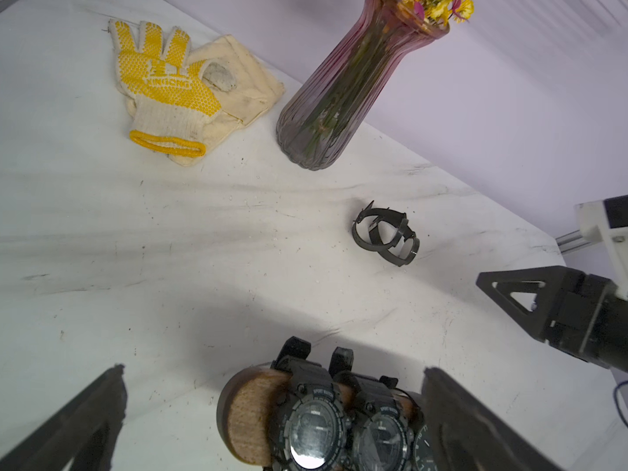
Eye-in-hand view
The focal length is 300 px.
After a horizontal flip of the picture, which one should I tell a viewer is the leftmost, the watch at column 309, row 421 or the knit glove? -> The watch.
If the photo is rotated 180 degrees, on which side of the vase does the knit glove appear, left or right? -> Right.
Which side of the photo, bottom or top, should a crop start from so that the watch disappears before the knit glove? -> Bottom.
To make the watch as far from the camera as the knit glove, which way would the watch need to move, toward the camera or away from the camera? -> Away from the camera.
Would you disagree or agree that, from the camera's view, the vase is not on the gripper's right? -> Disagree.
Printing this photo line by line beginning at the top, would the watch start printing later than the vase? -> Yes.
